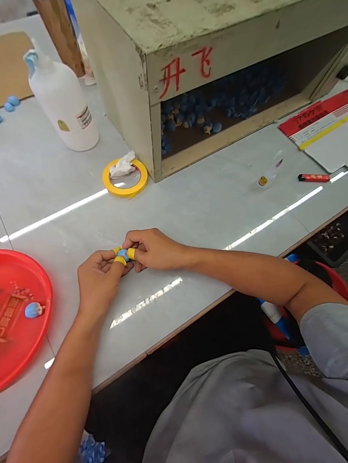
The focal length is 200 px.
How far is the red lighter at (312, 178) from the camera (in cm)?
52.8
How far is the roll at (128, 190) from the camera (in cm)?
50.1
